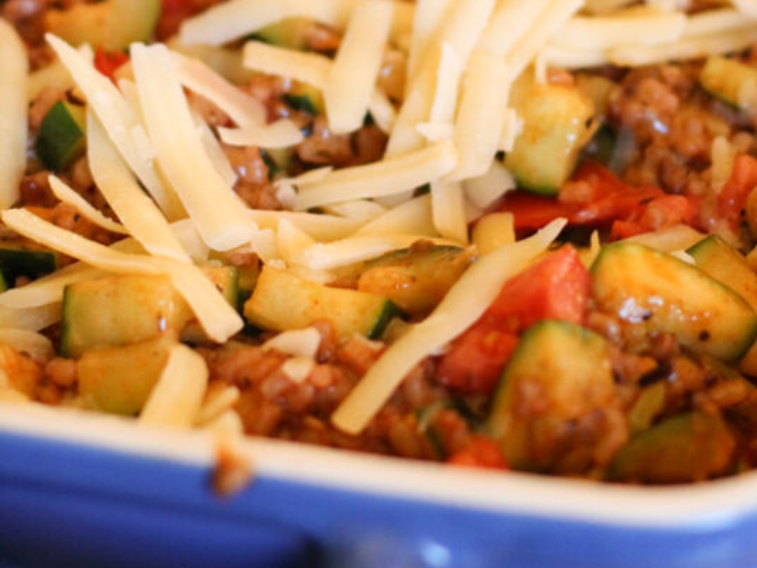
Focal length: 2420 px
Query: How far away does the diced zucchini at (672, 298) sit from the point where this was shot?
Result: 32.0 centimetres
Query: So how far away from us is the spot at (157, 482) in this picture?
Result: 28.0 centimetres
Query: is the spot at (694, 201) further away than 70 centimetres from cam
Result: No
Query: Calculate the distance from the zucchini piece with green skin at (133, 310) to the diced tomato at (579, 201).
Result: 6.8 centimetres
